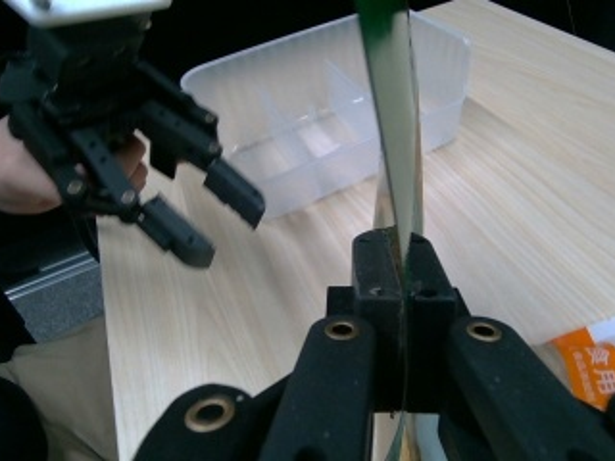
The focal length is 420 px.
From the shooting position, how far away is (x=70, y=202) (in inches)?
8.14

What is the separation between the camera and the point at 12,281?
1.31m

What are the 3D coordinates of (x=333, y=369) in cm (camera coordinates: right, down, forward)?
(0.4, 2.0, 6.1)

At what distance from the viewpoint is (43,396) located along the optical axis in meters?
0.40

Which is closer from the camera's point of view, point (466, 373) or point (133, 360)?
point (466, 373)

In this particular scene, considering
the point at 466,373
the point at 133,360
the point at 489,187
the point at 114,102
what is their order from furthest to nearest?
the point at 489,187
the point at 133,360
the point at 114,102
the point at 466,373

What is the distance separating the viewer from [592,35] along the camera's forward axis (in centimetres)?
123.4

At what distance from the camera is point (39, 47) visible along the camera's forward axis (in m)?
0.21

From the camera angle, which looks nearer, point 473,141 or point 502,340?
point 502,340

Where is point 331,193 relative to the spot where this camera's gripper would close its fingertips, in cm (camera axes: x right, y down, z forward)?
(0.3, -4.0, 26.4)

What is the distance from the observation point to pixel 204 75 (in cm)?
39.8

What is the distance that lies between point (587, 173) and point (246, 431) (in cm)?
38.8

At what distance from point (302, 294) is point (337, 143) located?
0.19 metres

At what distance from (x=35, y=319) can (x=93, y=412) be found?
100.6 cm

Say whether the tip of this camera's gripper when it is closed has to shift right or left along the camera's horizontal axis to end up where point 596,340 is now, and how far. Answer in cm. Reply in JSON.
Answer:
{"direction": "right", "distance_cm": 15.6}

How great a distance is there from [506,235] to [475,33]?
37.3cm

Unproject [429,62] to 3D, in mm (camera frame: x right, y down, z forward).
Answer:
(124, -170, 411)

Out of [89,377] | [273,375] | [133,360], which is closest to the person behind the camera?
[273,375]

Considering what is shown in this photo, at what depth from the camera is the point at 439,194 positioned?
35.8 centimetres

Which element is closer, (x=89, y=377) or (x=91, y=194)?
(x=91, y=194)

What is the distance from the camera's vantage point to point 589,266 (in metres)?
0.28

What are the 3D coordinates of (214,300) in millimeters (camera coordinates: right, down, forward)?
(-70, 53, 326)

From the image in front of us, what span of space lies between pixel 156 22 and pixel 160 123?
0.79 m

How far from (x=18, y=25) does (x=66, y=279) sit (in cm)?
71.7

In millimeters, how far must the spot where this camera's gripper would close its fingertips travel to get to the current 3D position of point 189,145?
166

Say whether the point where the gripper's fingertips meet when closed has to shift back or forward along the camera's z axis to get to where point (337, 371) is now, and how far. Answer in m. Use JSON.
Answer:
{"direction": "back", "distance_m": 0.051}

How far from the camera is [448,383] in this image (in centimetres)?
7.1
